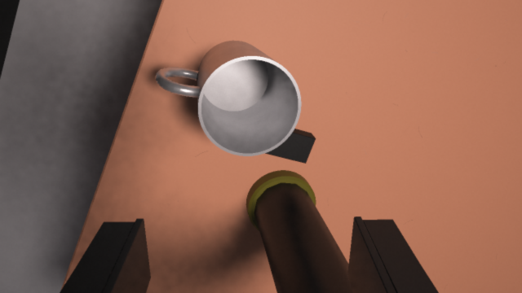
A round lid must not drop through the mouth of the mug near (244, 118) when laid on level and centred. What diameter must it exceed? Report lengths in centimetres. 9 centimeters.
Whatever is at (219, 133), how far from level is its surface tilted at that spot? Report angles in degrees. 88°.
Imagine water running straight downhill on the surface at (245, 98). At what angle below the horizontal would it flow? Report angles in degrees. 0°.
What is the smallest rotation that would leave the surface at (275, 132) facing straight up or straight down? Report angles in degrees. 88°.
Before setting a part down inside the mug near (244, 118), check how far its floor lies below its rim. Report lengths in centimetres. 11 centimeters.
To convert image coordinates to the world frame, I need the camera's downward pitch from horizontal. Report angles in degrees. 65°.
